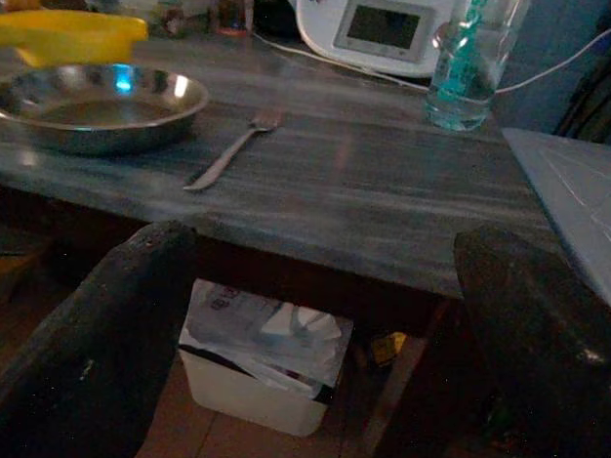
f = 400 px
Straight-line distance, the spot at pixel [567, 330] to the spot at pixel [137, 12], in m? Just about 0.676 m.
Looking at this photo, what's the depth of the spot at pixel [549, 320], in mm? 64 mm or so.
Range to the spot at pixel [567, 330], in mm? About 60 mm from the camera.
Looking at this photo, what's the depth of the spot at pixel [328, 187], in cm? The depth is 28.0 cm.
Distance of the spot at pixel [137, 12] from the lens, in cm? That's 57.3 cm.
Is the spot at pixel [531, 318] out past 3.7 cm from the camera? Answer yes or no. Yes.
